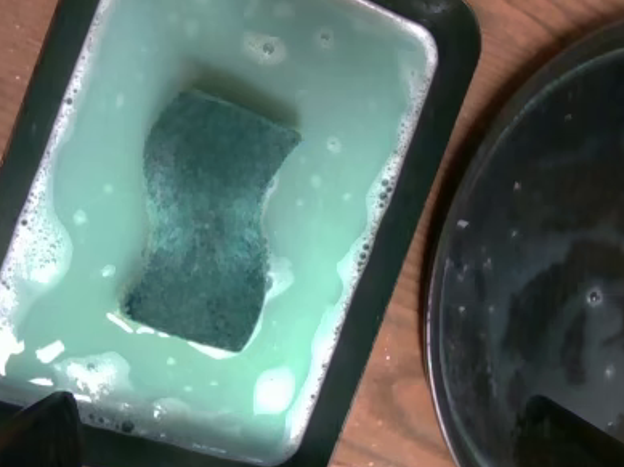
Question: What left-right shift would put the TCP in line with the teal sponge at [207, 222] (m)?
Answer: From here, 0.043 m to the left.

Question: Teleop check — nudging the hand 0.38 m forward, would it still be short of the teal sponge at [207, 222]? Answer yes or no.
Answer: no

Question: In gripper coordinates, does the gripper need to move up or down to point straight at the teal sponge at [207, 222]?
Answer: You'd move down.

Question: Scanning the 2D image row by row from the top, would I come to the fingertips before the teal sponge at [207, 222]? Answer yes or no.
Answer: No.

